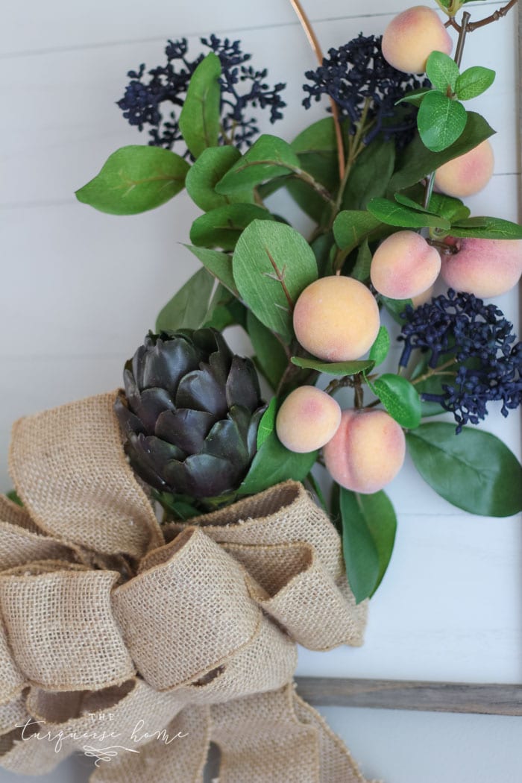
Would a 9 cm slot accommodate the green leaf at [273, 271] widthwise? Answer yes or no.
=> Yes
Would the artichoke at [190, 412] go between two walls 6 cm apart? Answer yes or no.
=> No
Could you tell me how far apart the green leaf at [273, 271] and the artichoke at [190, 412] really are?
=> 9.3 cm
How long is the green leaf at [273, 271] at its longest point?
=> 6.6 cm
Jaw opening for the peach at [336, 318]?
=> 4.6 cm
